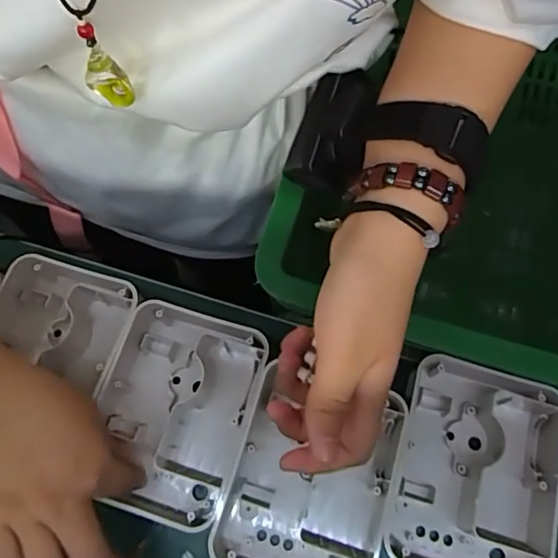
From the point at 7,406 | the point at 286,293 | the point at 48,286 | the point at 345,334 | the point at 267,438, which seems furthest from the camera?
the point at 48,286

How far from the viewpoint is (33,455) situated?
284 millimetres

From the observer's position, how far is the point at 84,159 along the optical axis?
1.116 feet

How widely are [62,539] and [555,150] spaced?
86.7cm

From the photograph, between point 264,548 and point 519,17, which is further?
point 264,548

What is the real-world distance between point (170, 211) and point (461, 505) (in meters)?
0.281

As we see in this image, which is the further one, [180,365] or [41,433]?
[180,365]

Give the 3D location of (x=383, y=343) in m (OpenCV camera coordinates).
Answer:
(0.047, 0.028, 0.240)

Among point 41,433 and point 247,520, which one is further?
point 247,520

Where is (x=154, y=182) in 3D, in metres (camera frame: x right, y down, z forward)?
(-0.082, -0.064, 0.354)

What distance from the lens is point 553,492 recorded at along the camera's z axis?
13.27 inches

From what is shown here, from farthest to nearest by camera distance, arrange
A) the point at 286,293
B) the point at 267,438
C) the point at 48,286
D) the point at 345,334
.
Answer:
1. the point at 48,286
2. the point at 267,438
3. the point at 286,293
4. the point at 345,334

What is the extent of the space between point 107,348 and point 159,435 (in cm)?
7.9

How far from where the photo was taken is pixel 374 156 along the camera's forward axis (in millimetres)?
272

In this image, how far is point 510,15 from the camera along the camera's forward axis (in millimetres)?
240

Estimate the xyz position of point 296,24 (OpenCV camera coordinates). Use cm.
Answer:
(0.6, -9.0, 18.4)

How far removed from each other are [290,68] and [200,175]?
16.4cm

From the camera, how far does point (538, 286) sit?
0.780 m

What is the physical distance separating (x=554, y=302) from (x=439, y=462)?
0.487 meters

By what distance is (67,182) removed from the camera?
369 millimetres

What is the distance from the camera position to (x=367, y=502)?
1.207 feet

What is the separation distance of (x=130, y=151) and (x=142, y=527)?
0.245m

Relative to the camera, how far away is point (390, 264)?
238 millimetres
